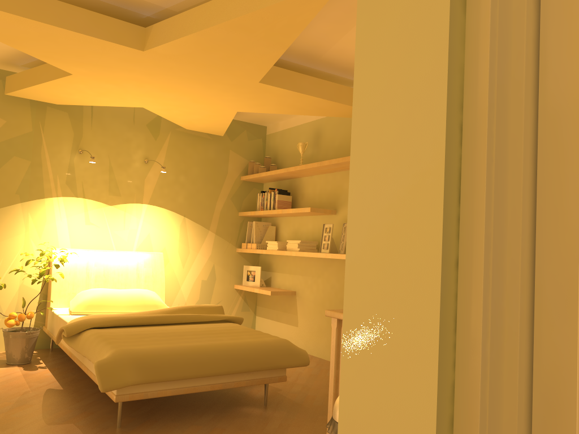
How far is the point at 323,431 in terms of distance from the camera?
276cm

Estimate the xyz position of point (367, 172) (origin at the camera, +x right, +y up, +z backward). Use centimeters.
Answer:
(22, 13, -141)

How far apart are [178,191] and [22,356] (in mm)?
2095

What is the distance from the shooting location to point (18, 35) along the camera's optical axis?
293 centimetres

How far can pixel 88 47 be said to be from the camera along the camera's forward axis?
306cm

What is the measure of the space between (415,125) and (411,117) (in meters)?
0.03

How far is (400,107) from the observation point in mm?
1321

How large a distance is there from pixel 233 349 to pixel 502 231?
6.61ft

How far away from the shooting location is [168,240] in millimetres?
5101

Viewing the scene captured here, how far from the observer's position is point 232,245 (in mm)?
5515

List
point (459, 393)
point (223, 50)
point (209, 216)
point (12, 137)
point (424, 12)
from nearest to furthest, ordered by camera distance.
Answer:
point (459, 393)
point (424, 12)
point (223, 50)
point (12, 137)
point (209, 216)

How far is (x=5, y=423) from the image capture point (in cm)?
262

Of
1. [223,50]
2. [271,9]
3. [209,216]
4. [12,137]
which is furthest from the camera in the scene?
[209,216]

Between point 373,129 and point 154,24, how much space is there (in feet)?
7.06

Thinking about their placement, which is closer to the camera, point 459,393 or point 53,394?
point 459,393

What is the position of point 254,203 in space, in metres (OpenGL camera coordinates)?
(-0.40, 0.15, -5.68)

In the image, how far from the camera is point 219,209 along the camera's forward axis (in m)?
5.43

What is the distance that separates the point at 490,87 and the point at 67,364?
381cm

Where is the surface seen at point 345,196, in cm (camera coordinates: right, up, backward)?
(51, 18, -455)

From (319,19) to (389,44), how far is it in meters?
1.85

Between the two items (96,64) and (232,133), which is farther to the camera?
(232,133)

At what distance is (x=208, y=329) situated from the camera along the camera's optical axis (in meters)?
3.38
